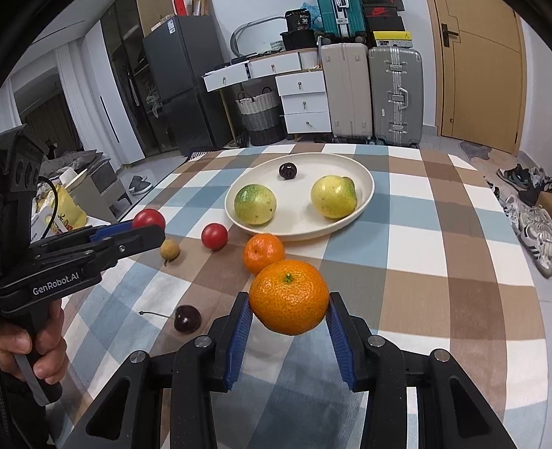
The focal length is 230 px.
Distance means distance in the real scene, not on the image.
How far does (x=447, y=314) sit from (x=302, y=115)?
1636mm

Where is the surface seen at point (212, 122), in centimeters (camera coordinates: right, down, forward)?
(-58.1, -92.9, 184.9)

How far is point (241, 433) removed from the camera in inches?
4.28

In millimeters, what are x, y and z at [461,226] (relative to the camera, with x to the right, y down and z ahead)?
(223, -3, 205)

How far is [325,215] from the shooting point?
9.74 inches

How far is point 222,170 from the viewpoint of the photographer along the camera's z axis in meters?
0.454

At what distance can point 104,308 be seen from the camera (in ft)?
0.758

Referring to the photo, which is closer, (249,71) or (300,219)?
(300,219)

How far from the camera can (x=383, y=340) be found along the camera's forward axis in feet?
0.225

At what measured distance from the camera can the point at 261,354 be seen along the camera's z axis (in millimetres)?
159

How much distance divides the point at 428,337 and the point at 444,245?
11.0 centimetres

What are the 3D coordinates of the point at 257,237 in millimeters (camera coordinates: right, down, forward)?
(-17, 12, 210)

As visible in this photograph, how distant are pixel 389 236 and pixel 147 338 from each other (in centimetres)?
28.2

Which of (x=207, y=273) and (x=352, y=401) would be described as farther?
(x=207, y=273)

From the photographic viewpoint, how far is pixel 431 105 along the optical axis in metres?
1.389

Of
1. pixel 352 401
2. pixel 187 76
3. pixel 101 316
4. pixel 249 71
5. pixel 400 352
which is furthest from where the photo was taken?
pixel 187 76

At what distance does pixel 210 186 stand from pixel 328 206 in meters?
0.256

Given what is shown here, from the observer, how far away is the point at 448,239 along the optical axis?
0.198 m

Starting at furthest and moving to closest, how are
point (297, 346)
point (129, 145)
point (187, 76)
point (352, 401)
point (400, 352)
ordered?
point (129, 145), point (187, 76), point (297, 346), point (352, 401), point (400, 352)

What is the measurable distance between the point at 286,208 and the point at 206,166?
0.295m

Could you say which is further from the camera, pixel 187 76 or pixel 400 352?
pixel 187 76

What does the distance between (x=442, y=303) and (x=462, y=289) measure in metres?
0.029

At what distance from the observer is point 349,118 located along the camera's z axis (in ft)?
4.553
